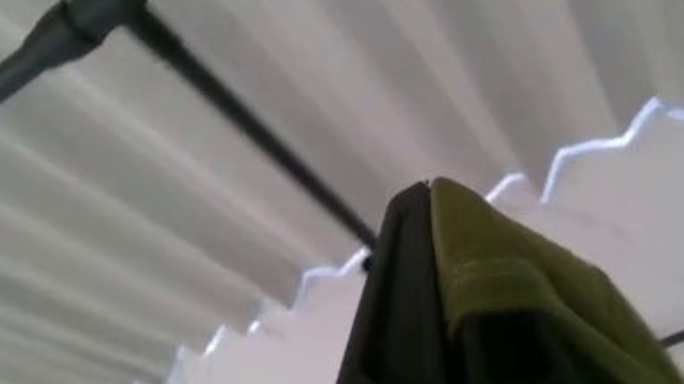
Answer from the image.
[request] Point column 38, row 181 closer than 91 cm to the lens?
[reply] no
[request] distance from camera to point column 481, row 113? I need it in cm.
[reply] 131.0 cm
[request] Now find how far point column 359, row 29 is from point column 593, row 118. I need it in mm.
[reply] 627 mm
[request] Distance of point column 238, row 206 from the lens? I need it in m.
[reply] 1.495 m
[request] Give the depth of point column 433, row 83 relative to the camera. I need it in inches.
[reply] 50.0 in
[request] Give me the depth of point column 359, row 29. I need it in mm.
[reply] 1154 mm
